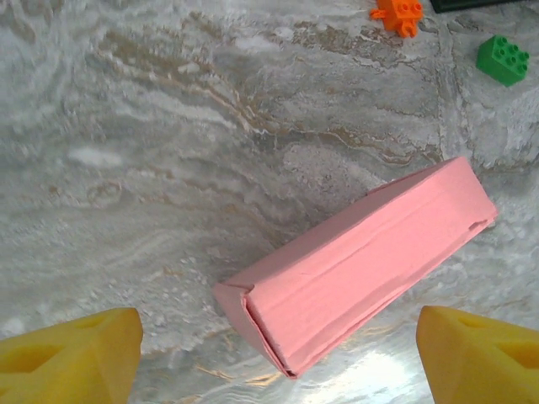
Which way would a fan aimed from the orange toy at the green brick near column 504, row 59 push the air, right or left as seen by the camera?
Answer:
right
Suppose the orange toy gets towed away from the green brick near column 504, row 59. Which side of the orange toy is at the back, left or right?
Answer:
right
